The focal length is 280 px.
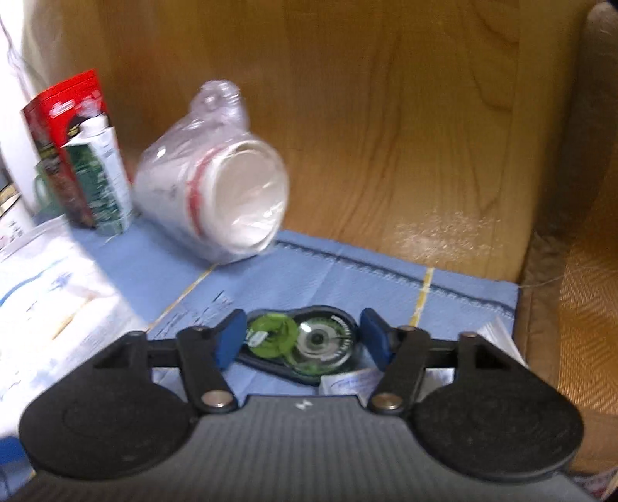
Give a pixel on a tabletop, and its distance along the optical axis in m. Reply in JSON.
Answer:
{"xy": [348, 270], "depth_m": 0.201}

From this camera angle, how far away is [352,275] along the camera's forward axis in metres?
0.198

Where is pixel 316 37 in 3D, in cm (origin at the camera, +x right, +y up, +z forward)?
(1.3, 16.9, 18.8)

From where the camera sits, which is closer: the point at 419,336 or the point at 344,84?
the point at 419,336

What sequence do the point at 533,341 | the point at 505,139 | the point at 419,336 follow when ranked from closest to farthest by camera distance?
the point at 419,336, the point at 533,341, the point at 505,139

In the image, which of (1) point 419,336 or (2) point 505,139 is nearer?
(1) point 419,336

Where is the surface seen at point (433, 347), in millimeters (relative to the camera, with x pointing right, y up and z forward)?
(43, -33, 82)

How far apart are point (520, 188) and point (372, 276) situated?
15.1cm

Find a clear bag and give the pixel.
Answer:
[216,193]

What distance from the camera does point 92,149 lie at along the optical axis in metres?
0.222

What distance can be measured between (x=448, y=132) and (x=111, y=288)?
26.5 centimetres

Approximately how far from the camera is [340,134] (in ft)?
0.786

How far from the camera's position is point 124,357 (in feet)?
0.230

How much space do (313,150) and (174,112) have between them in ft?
0.594

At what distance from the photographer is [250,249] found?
0.716 ft

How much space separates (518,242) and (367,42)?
0.654 ft

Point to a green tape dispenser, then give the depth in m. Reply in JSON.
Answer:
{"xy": [301, 344], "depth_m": 0.128}

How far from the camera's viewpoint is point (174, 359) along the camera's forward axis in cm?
8.1

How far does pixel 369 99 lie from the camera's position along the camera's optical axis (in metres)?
0.209

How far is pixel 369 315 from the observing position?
0.389 feet
